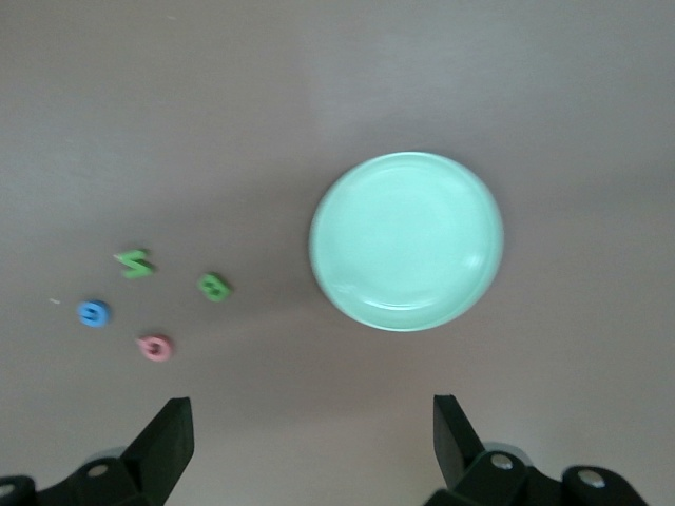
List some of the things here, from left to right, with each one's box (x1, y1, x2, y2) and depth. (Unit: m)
- green letter: [115, 250, 154, 279], 0.464 m
- green letter: [198, 273, 231, 303], 0.473 m
- mint green plate: [309, 153, 503, 331], 0.454 m

